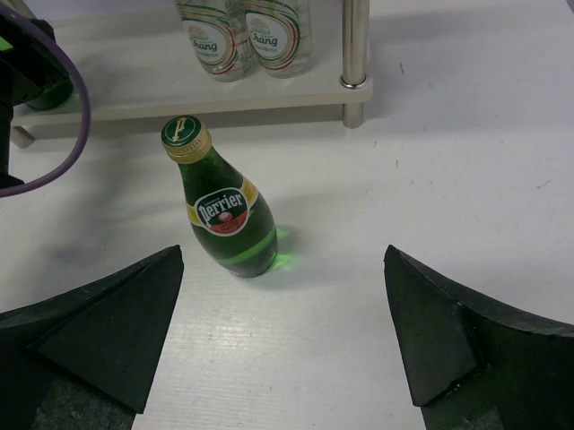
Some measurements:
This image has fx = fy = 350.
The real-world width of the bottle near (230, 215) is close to 50 millimetres.
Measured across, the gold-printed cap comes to 27 millimetres.
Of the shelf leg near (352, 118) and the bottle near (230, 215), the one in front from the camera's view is the bottle.
